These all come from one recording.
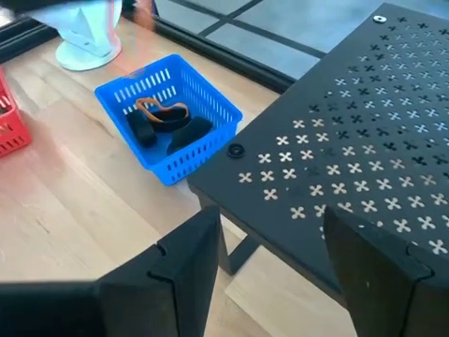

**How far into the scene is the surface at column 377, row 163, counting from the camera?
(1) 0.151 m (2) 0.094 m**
(1) 0.151 m

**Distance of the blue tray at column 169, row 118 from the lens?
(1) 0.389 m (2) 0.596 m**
(1) 0.389 m

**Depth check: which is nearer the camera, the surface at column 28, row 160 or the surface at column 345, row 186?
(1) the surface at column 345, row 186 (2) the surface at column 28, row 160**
(1) the surface at column 345, row 186

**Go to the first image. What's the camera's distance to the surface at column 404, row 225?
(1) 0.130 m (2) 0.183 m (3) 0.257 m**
(1) 0.130 m

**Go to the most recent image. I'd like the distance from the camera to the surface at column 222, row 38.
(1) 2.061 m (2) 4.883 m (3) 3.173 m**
(1) 2.061 m

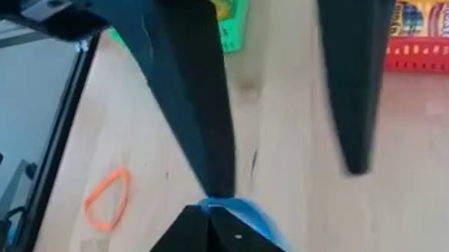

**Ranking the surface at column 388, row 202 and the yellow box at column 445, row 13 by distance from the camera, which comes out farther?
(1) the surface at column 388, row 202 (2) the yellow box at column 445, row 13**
(2) the yellow box at column 445, row 13

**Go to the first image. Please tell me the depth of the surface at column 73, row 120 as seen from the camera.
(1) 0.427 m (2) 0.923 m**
(1) 0.427 m

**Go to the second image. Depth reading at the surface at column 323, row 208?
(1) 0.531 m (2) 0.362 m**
(2) 0.362 m

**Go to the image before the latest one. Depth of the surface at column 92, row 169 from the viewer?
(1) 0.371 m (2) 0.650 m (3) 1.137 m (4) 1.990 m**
(1) 0.371 m

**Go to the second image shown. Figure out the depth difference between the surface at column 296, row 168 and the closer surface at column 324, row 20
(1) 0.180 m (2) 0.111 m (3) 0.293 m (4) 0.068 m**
(3) 0.293 m

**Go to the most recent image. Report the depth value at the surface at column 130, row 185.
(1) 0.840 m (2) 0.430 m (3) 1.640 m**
(2) 0.430 m

